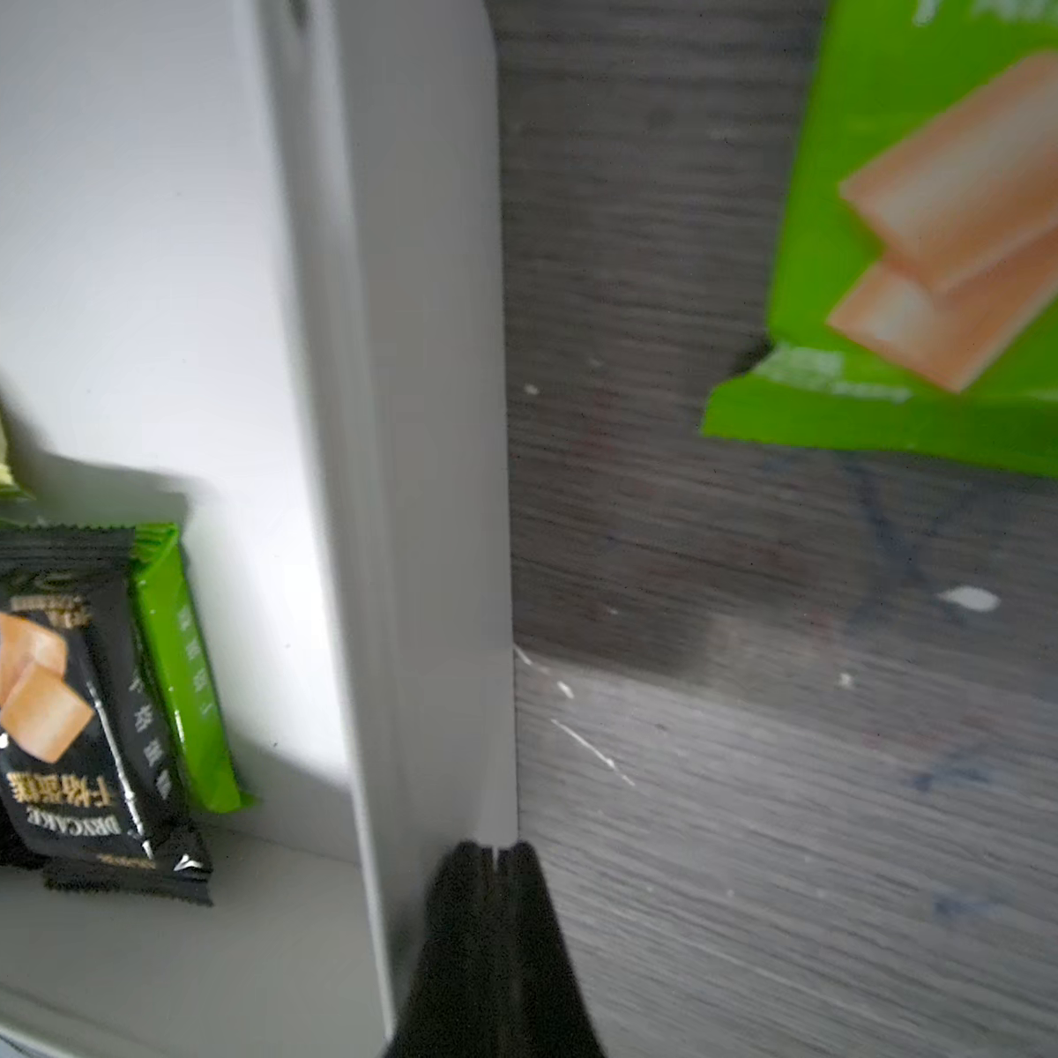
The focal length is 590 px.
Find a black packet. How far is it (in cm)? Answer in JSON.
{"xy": [34, 614], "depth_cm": 12.6}
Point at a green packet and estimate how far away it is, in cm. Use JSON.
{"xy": [1027, 148], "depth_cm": 6.4}
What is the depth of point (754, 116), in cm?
8.1
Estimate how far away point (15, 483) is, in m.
0.139
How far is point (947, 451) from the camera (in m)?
0.081
